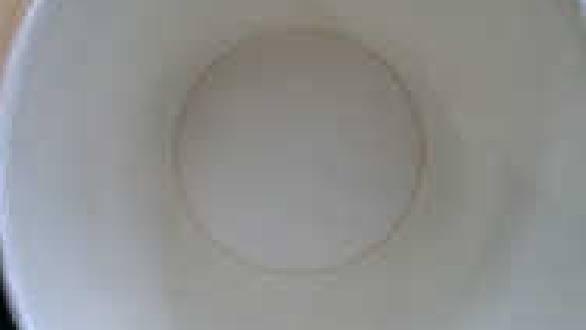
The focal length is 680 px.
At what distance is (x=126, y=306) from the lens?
0.09m

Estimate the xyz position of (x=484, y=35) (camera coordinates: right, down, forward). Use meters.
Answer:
(0.025, -0.017, 0.093)

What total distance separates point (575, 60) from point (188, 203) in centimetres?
7.6

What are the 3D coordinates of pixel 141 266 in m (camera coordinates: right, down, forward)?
(-0.024, 0.016, 0.103)

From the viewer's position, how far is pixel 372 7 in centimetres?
10.4

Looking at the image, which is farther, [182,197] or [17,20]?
[17,20]

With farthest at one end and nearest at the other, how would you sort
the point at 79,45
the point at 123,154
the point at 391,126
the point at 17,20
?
the point at 17,20 → the point at 391,126 → the point at 123,154 → the point at 79,45

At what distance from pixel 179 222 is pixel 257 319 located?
0.085 feet

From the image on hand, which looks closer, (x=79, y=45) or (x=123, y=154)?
(x=79, y=45)

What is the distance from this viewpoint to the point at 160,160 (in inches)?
4.83

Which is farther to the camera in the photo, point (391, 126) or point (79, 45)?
point (391, 126)

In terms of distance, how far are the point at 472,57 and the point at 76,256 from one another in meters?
0.06

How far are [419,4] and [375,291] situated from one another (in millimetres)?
47

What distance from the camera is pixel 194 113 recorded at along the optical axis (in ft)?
0.42

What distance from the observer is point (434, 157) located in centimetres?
12.1

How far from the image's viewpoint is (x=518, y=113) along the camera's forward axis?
94mm

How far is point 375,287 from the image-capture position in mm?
116

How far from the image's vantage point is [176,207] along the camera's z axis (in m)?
0.13

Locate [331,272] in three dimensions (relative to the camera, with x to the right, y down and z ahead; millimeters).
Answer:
(7, 21, 130)

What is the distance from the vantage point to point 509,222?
9.6 centimetres

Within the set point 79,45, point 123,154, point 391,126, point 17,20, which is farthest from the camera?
point 17,20

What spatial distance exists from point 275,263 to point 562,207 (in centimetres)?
6.0

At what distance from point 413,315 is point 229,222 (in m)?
0.04
